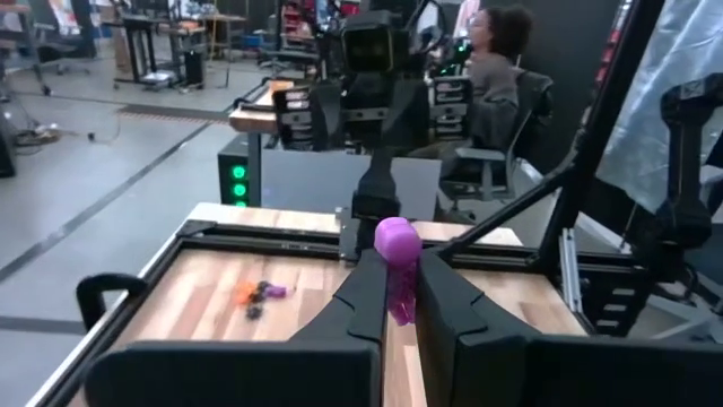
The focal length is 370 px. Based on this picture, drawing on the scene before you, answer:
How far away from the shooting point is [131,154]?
3.327m

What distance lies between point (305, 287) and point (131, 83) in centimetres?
612.2

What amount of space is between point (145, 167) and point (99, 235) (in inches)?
42.29

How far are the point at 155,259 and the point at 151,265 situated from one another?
0.058 ft

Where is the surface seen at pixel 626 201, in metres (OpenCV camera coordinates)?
(1.785, -0.032, 2.462)

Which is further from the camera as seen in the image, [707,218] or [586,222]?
[586,222]

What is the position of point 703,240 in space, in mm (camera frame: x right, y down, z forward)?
(660, 66, 703)

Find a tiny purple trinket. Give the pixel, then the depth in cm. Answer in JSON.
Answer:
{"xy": [397, 251], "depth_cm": 9.7}

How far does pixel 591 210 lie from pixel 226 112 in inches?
162.64

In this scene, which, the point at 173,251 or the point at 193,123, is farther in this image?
the point at 193,123

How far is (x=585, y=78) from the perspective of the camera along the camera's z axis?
290.3cm

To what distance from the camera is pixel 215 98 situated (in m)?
5.119

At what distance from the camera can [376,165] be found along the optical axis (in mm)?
679

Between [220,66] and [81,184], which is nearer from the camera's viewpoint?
[81,184]

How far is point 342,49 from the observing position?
1.101 ft

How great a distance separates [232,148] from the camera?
7.361ft

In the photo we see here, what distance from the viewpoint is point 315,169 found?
1630mm

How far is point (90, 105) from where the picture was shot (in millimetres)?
4454
